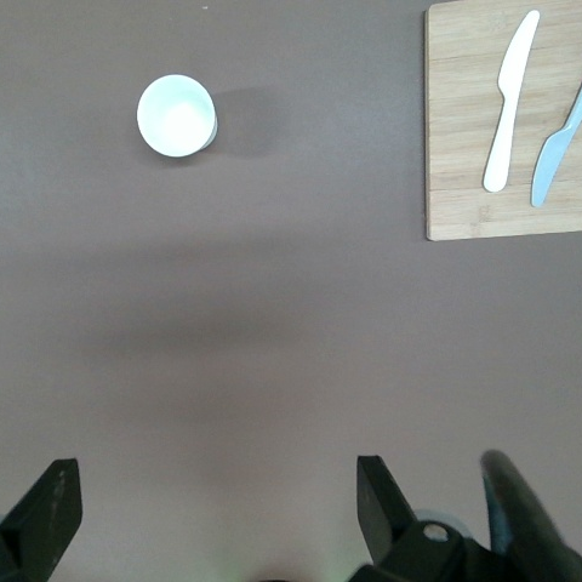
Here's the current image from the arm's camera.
**Question:** Could you tell me whether the cup would fit into a gap 150 mm wide?
**Answer:** yep

**Question:** What distance is the cup from the camera at?
**Answer:** Maybe 491 mm.

